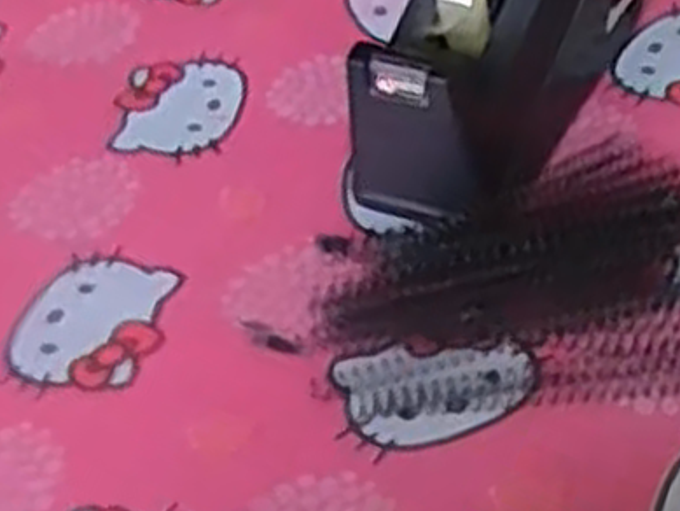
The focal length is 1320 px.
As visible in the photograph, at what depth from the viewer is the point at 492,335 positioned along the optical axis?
57.4 centimetres

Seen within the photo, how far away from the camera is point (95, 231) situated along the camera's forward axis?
68.8cm

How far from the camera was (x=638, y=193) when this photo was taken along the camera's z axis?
624 millimetres

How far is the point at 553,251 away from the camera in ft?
1.964

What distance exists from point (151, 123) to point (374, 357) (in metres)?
0.242

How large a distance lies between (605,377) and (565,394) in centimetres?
1.9

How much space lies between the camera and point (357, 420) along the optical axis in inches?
22.13

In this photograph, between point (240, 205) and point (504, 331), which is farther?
point (240, 205)

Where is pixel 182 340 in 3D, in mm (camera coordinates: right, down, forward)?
(-71, 39, 621)

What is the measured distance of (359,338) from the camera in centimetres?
58.7

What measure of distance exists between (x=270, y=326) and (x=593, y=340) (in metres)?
0.150

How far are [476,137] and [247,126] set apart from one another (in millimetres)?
178

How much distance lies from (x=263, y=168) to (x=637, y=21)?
0.738 feet

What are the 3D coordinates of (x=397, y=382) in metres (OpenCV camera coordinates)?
(0.025, 0.055, 0.570)

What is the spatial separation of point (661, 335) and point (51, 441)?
268 millimetres

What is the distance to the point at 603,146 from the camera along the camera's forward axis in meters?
0.655

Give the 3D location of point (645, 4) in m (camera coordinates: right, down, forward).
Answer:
(0.174, -0.143, 0.740)

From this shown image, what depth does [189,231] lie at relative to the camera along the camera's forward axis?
675mm

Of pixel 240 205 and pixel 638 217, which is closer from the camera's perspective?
pixel 638 217

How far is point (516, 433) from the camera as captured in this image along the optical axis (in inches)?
21.35
